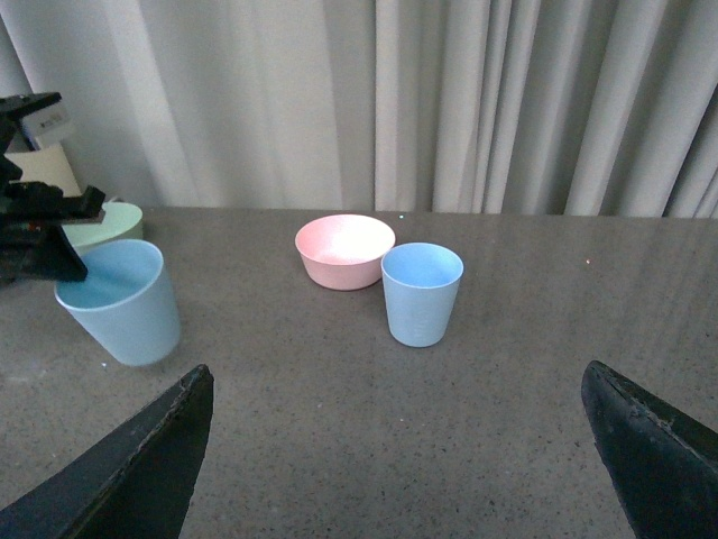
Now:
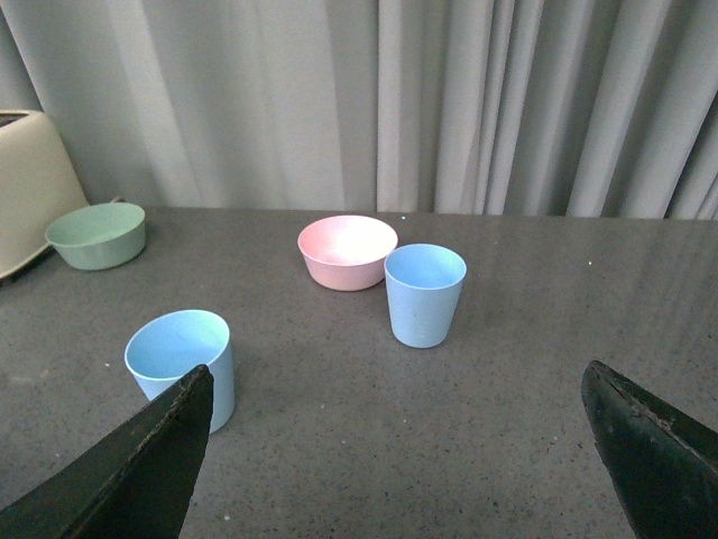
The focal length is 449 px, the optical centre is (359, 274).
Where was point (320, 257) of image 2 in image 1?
[317, 257]
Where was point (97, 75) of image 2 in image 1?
[94, 75]
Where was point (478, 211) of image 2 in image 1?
[476, 210]
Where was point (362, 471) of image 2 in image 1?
[359, 470]
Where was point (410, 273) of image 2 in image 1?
[407, 272]
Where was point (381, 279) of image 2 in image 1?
[379, 278]
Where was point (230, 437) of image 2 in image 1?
[227, 436]
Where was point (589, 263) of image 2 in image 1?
[587, 261]
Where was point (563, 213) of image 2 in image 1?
[561, 212]
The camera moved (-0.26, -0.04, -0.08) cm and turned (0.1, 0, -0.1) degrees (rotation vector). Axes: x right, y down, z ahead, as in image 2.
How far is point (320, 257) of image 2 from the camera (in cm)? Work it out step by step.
Same point in image 1: (317, 257)
Lens distortion: small
Without the rotation = (317, 257) rotated by (-0.1, 0, 0.1) degrees = (317, 258)
Shift in x = 317 - 320 = -3 px, too small to triangulate
Estimated depth: about 58.6 cm
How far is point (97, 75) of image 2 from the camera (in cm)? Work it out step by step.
Same point in image 1: (94, 75)
Lens distortion: small
Without the rotation = (94, 75) rotated by (-0.1, 0, 0.1) degrees = (95, 75)
Shift in x = 95 - 97 = -2 px, too small to triangulate
Estimated depth: about 64.3 cm
